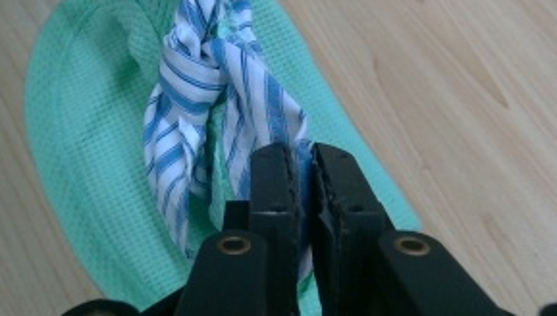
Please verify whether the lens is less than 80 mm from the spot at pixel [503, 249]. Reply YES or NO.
NO.
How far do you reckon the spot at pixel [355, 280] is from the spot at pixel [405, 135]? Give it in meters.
Roughly 0.135 m.
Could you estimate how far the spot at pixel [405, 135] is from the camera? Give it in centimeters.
Roughly 20.0 cm.
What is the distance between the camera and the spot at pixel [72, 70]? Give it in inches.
Roughly 6.7 in.
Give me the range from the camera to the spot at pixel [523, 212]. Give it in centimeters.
Roughly 20.1 cm.
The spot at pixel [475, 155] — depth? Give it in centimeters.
Roughly 20.5 cm.
